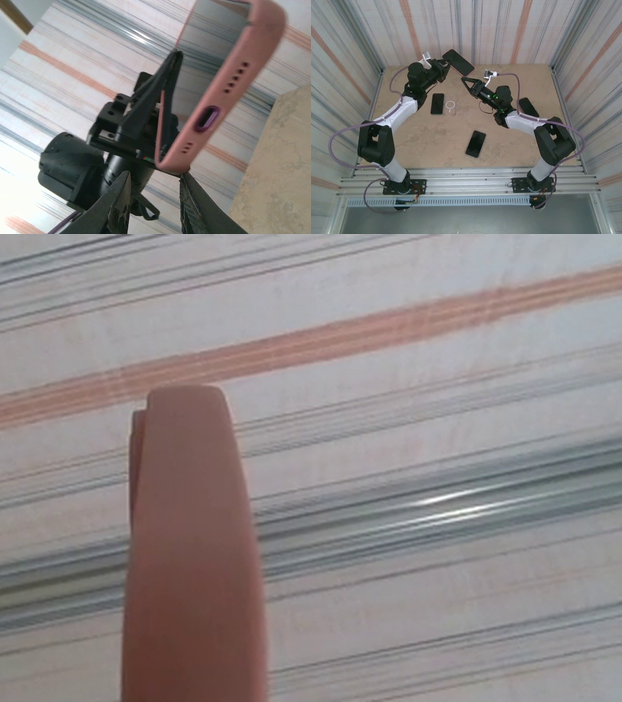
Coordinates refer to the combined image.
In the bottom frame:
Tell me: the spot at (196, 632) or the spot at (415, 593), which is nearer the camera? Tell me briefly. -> Closer: the spot at (196, 632)
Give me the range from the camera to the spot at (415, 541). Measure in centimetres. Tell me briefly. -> Approximately 84.2 centimetres.
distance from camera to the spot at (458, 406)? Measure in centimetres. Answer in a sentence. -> I'd estimate 70.3 centimetres.
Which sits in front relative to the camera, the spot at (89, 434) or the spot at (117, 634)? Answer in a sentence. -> The spot at (89, 434) is nearer the lens.
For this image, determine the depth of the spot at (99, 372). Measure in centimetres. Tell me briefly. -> Close to 53.4 centimetres.
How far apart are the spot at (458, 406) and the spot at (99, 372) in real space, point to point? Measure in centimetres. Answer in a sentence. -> I get 31.7 centimetres.
